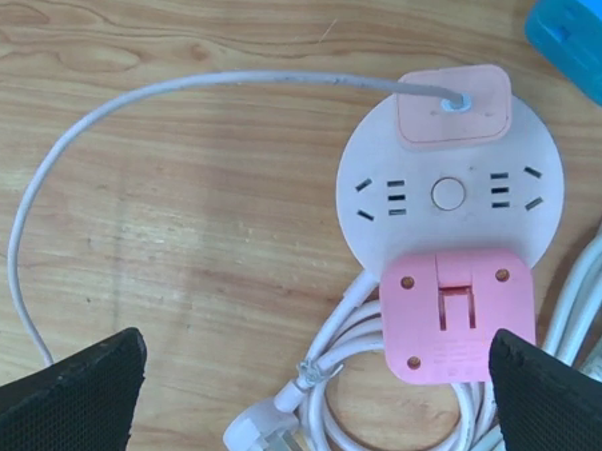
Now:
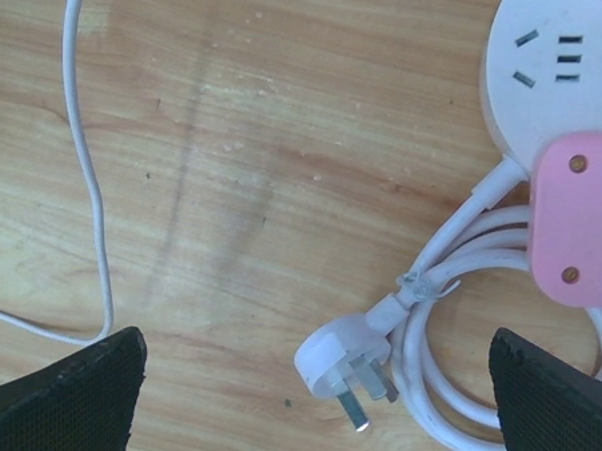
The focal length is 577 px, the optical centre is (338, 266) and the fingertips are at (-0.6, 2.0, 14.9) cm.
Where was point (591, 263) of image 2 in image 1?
[427, 352]
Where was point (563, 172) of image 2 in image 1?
[398, 289]
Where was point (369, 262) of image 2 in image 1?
[275, 351]
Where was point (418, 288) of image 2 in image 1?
[311, 375]
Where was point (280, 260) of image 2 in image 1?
[205, 357]
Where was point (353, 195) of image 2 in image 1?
[255, 301]
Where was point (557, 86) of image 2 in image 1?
[390, 218]
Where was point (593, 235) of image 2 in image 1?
[425, 332]
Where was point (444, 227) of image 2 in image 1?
[326, 324]
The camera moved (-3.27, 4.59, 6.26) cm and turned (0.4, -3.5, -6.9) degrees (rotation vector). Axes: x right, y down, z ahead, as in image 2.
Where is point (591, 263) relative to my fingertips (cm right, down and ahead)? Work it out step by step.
Match in image 1: (427, 352)
Lens distortion: small
Without the rotation = (427, 352) rotated by (-0.4, 3.5, 6.9) degrees = (452, 369)
Parallax in x = 452 - 591 = -139 px
Pixels from centre = 452 - 338 = 114 px
Depth = (focal length * move right - pixels from centre * move ahead) / parallax = (577 * (-3.27) - 114 * 6.26) / (-139) = (-1886.79 - 713.64) / (-139) = -2600.43 / (-139) = 18.7 cm
Right of the camera = (x - centre x) * depth / focal length = (591 - 338) * 18.7 / 577 = 8.2 cm
Down from the camera = (y - centre y) * depth / focal length = (263 - 266) * 18.7 / 577 = -0.1 cm
From the fingertips = (right, down, depth) - fingertips = (8.2, -0.1, 18.7) - (-0.6, 2.0, 14.9) = (8.8, -2.1, 3.8) cm
Between the fingers? no
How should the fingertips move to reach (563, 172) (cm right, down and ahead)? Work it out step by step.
Match in image 1: (398, 289)
Lens distortion: small
Without the rotation = (398, 289) rotated by (-0.4, 3.5, 6.9) degrees = (430, 302)
Parallax in x = 430 - 563 = -133 px
Pixels from centre = 430 - 338 = 92 px
Depth = (focal length * move right - pixels from centre * move ahead) / parallax = (577 * (-3.27) - 92 * 6.26) / (-133) = (-1886.79 - 575.92) / (-133) = -2462.71 / (-133) = 18.5 cm
Right of the camera = (x - centre x) * depth / focal length = (563 - 338) * 18.5 / 577 = 7.2 cm
Down from the camera = (y - centre y) * depth / focal length = (172 - 266) * 18.5 / 577 = -3.0 cm
From the fingertips = (right, down, depth) - fingertips = (7.2, -3.0, 18.5) - (-0.6, 2.0, 14.9) = (7.8, -5.0, 3.6) cm
Between the fingers? no
